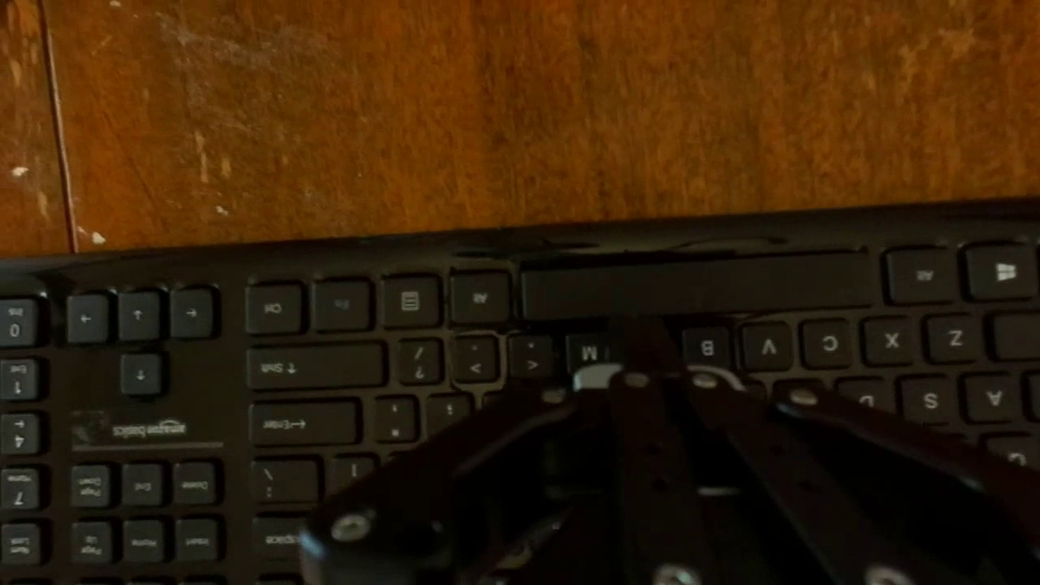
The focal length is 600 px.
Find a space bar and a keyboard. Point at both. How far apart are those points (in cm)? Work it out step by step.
Space bar: pixel (698, 285), depth ≈ 19.3 cm
Keyboard: pixel (145, 406), depth ≈ 20.8 cm
Offset in the image plane ≈ 19.3 cm
Depth offset = 20.8 - 19.3 = 1.5 cm
Distance = √(offset in the image plane² + depth offset²) = √(19.3² + 1.5²) = 19.4 cm
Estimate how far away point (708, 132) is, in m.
0.207
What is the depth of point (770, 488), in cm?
8.8
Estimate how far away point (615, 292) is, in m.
0.195
